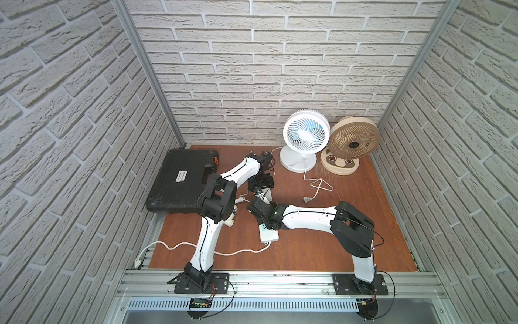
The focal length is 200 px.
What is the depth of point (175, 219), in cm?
93.0
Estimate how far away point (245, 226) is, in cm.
90.8
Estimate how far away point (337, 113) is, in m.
1.090
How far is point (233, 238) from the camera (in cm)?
87.2
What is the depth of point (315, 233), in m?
0.882
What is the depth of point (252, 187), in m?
0.907
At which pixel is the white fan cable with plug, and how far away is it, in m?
(319, 184), 0.926 m
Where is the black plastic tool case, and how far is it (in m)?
(184, 177), 0.982 m
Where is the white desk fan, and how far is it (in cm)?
(306, 132), 90.5 cm
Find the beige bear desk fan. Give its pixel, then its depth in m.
(351, 138), 0.919 m
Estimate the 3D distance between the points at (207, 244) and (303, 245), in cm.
43.4
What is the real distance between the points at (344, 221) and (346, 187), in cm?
53.5
